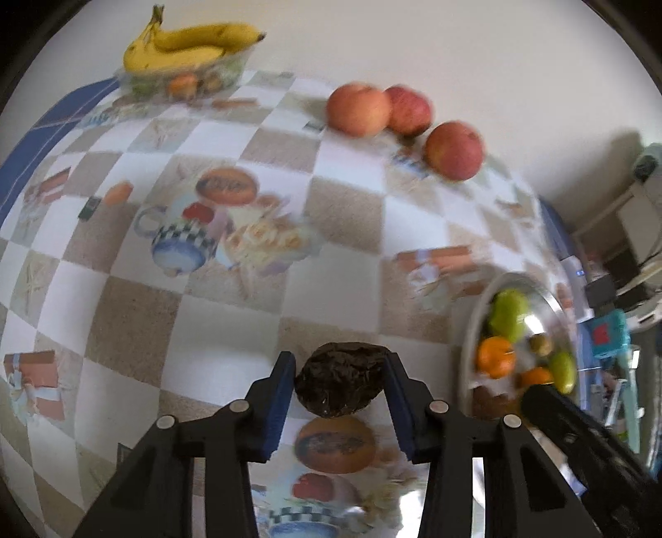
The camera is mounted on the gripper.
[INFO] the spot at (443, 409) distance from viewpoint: 7.3 centimeters
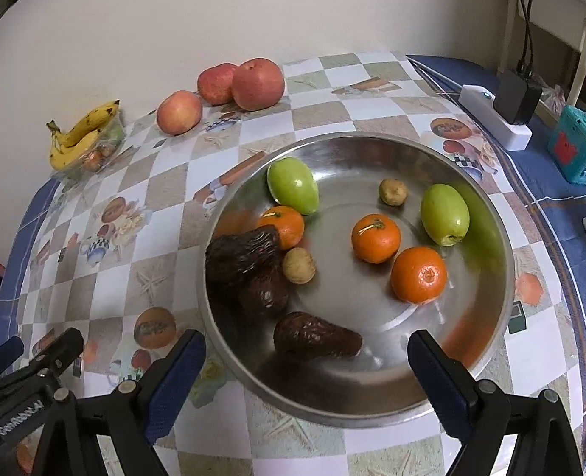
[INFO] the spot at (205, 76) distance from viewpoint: 33.7 centimeters
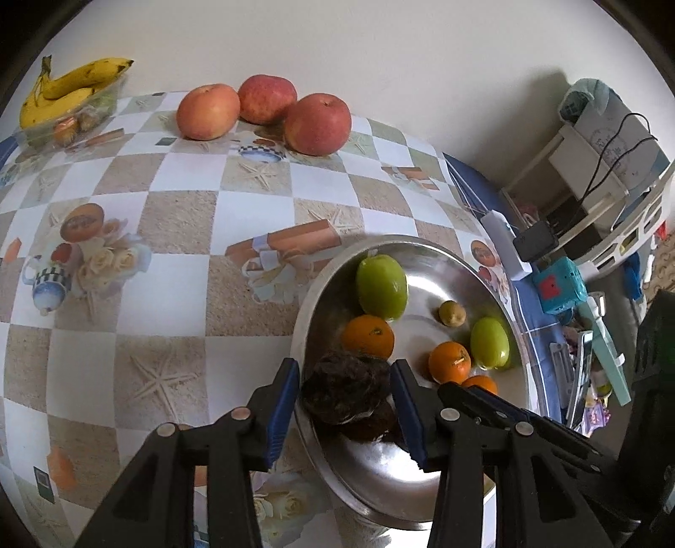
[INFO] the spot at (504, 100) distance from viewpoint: 32.7 centimeters
